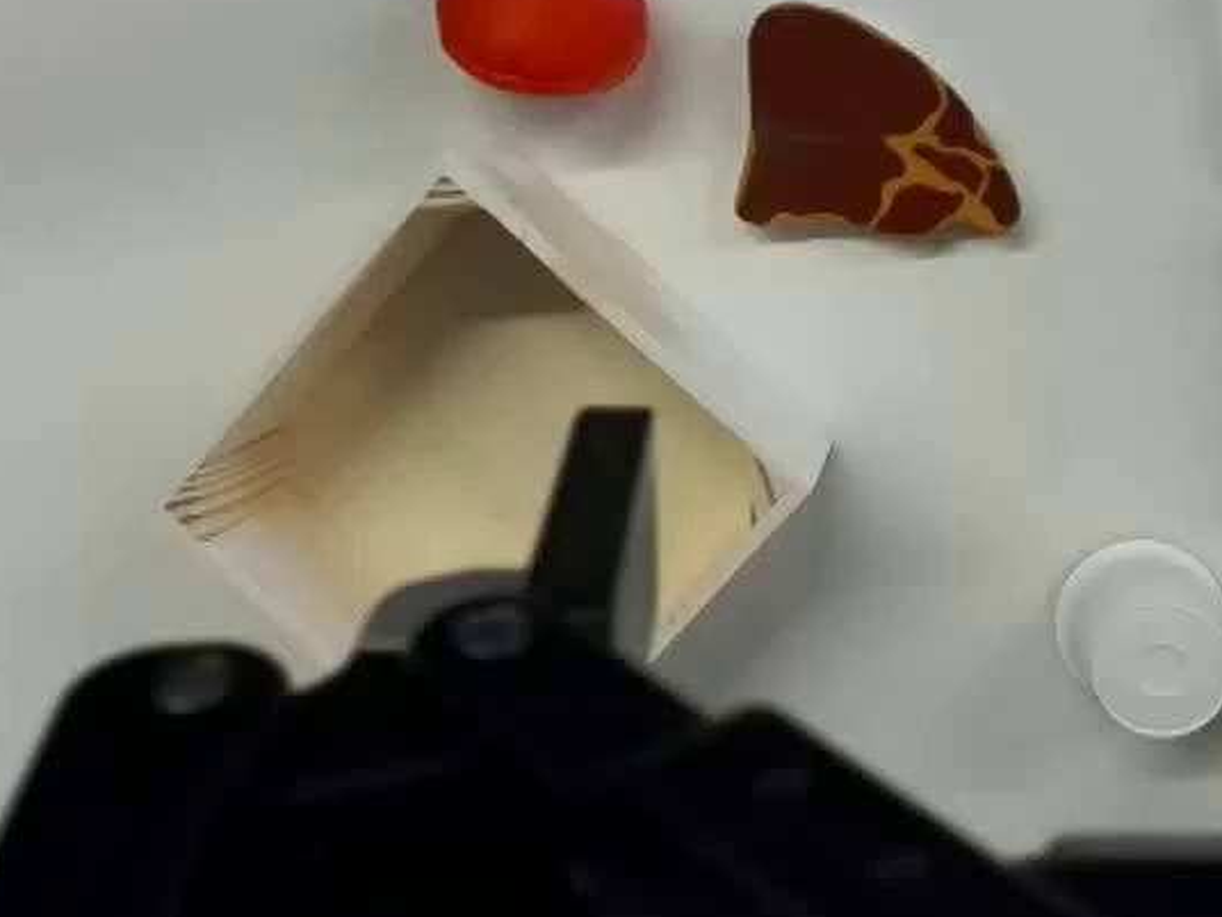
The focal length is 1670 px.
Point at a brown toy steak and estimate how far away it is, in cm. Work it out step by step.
Pixel: (867, 158)
Endpoints: (752, 111), (981, 131)
Span in the image = sqrt((981 - 752)^2 + (131 - 111)^2) = 230 px
Physical span ≈ 6.6 cm
Distance from the camera = focal length * physical span / span in the image = 1670 * 6.6 / 230 = 47.9 cm
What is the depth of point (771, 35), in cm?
47.7
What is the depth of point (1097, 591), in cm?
49.0
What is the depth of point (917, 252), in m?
0.492
